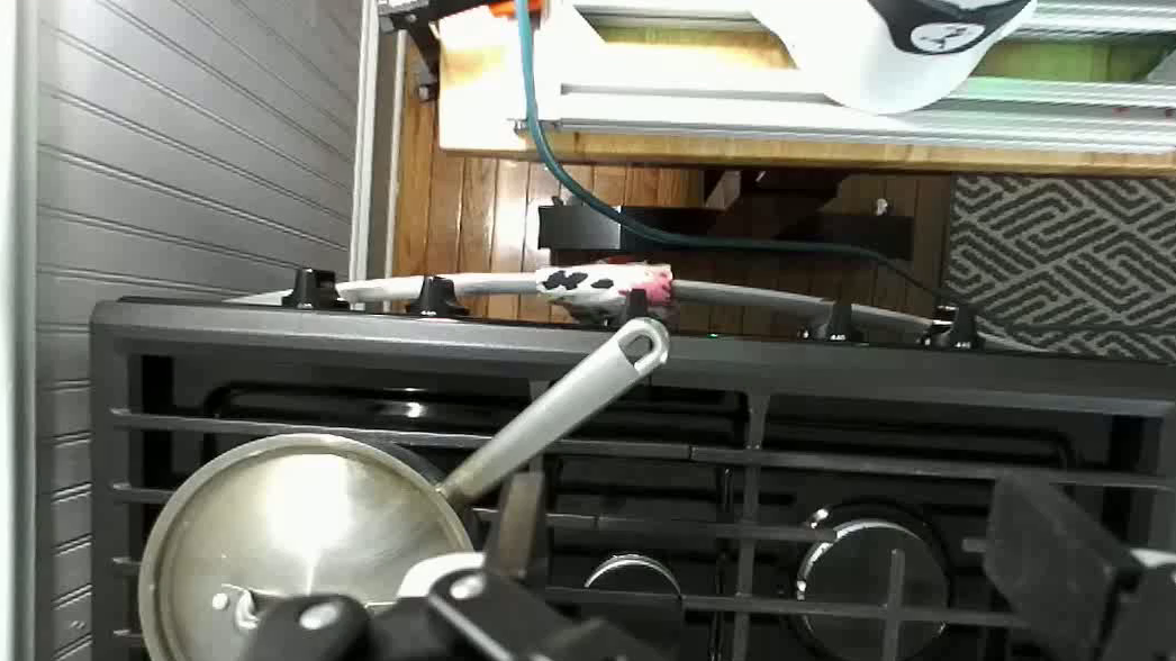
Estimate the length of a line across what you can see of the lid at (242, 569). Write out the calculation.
Real span ≈ 18.1 cm
Opposite edges: (143, 632), (409, 463)
Span in pixels = √((409 − 143)² + (632 − 463)²) = 315 px
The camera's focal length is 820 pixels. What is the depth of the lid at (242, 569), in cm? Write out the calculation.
Depth = focal length × real span / span in pixels = 820 × 18.1 / 315 = 47.1 cm
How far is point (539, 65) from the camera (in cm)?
57.5
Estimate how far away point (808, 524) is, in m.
0.597
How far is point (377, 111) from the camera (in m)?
1.360
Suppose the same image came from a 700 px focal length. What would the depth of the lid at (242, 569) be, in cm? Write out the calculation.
Depth = focal length × real span / span in pixels = 700 × 18.1 / 315 = 40.2 cm
